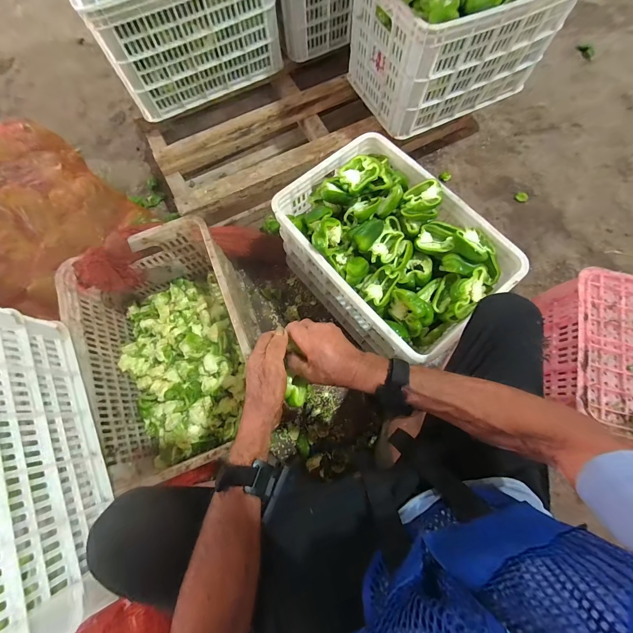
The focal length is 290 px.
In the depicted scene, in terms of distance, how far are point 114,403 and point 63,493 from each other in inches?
8.90

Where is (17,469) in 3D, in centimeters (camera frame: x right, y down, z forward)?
(-41.1, 21.0, 40.0)

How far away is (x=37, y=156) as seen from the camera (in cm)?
83.7

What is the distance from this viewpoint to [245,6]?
2.589 ft

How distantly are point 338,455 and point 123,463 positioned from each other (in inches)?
19.19

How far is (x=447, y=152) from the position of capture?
3.446 feet

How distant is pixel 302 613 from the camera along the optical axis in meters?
0.325

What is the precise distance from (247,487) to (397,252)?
0.576 meters

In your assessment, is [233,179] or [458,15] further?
[233,179]

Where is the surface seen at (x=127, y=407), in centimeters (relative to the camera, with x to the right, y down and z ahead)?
(-44.9, 21.6, 68.9)

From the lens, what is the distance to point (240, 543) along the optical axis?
31.2cm

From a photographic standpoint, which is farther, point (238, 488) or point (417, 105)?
point (417, 105)

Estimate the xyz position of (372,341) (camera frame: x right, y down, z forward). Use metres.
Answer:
(0.142, 0.064, 0.733)

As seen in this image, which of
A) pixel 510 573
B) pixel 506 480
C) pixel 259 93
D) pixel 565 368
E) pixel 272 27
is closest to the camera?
pixel 510 573

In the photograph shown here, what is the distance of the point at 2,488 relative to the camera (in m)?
0.370

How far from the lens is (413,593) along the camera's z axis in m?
0.243

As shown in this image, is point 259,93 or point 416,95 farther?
point 259,93

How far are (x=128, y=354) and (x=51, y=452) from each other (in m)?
0.314

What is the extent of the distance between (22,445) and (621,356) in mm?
1049

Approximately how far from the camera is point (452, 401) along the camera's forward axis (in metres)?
0.340

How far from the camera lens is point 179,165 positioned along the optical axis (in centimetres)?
93.5

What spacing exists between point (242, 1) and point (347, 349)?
996mm

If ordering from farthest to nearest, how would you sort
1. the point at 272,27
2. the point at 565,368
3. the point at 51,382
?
the point at 272,27 > the point at 565,368 > the point at 51,382
